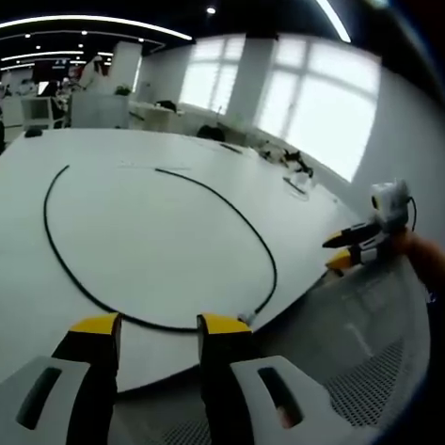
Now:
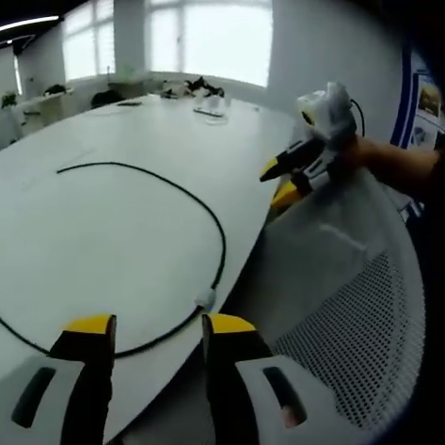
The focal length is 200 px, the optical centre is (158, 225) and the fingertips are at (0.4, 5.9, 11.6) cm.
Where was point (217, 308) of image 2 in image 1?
[253, 328]
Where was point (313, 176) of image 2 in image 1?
[365, 249]
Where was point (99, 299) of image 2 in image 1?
[155, 286]
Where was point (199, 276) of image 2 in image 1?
[246, 300]
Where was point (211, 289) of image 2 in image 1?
[254, 312]
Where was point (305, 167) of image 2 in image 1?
[360, 242]
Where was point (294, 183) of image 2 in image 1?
[349, 251]
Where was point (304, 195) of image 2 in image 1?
[354, 264]
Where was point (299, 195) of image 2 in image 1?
[350, 262]
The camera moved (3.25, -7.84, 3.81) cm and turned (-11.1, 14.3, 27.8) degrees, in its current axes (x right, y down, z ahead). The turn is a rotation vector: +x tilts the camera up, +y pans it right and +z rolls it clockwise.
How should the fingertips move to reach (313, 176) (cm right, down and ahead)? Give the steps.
Same point in image 1: (365, 249)
Lens distortion: too large to triangulate
Estimated depth ~ 19.8 cm
Right of the camera ~ 20.5 cm
Down from the camera ~ -6.5 cm
From the fingertips = (right, down, depth) - fingertips = (20.5, -6.5, 19.8) - (0.4, 5.9, 11.6) = (20.1, -12.4, 8.2) cm
Between the fingers? no
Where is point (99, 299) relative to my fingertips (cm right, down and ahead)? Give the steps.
Same point in image 1: (155, 286)
Lens distortion: too large to triangulate
Estimated depth ~ 27.4 cm
Right of the camera ~ -8.8 cm
Down from the camera ~ 11.0 cm
From the fingertips = (right, down, depth) - fingertips = (-8.8, 11.0, 27.4) - (0.4, 5.9, 11.6) = (-9.2, 5.1, 15.8) cm
Between the fingers? no
